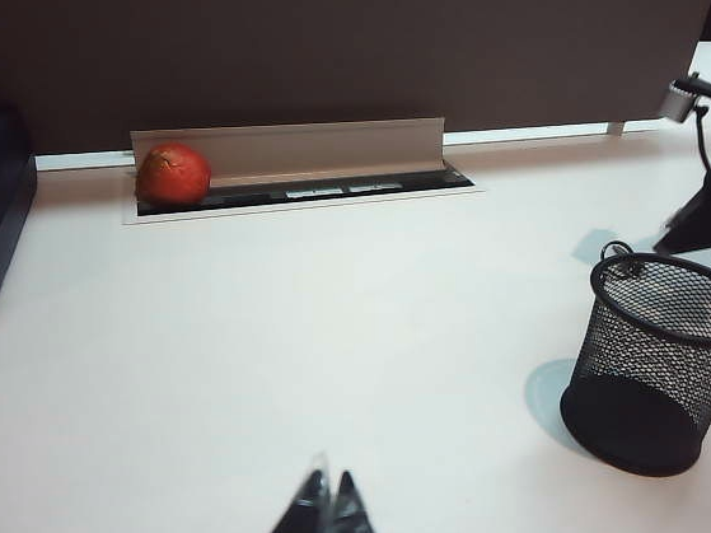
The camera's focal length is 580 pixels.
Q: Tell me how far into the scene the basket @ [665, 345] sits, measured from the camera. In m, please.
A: 0.276m
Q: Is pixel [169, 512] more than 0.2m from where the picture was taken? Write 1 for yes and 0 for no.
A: 1
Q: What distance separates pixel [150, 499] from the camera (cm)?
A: 30.2cm
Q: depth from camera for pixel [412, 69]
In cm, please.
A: 71.4cm
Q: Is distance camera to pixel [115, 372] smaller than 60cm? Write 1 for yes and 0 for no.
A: 1
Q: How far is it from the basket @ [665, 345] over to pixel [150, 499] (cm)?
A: 26.9cm
